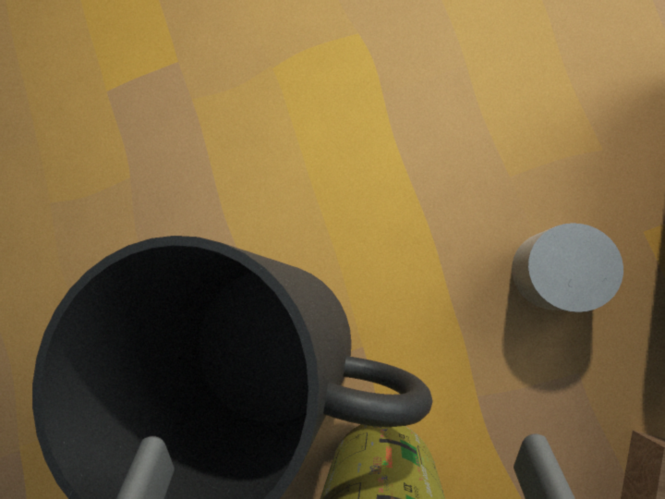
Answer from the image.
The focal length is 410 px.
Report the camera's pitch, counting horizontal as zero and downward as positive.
Approx. 80°
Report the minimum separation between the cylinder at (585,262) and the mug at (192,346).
Approx. 70 millimeters
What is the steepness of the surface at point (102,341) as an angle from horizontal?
Approx. 90°
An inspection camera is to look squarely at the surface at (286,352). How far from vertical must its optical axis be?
Approx. 0°
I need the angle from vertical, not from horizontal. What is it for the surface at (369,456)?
Approx. 0°
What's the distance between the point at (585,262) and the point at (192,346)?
Approx. 200 millimeters
